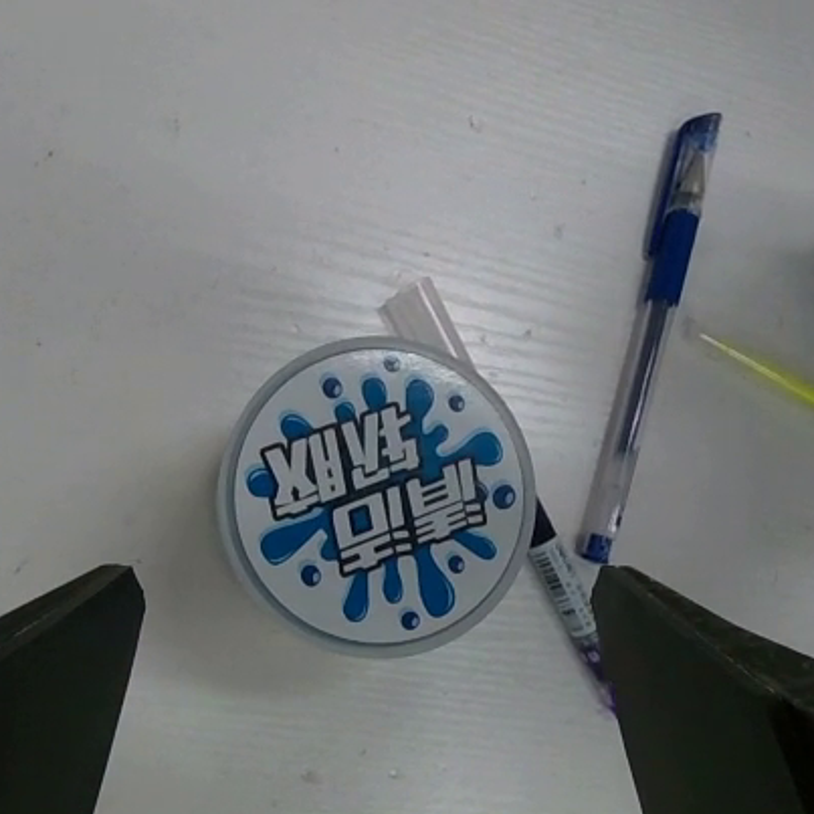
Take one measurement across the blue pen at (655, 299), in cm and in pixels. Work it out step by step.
Actual span ≈ 14.5 cm
Edge pixels: (591, 559), (702, 116)
Span in the image = sqrt((702 - 591)^2 + (559 - 116)^2) = 457 px
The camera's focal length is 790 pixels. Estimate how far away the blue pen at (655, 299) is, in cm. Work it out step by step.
Depth = focal length * actual span / span in the image = 790 * 14.5 / 457 = 25.1 cm
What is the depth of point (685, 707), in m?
0.104
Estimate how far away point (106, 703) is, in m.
0.132
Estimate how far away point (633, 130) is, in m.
0.250
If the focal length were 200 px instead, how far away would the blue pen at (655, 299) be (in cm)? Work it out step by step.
Depth = focal length * actual span / span in the image = 200 * 14.5 / 457 = 6.3 cm
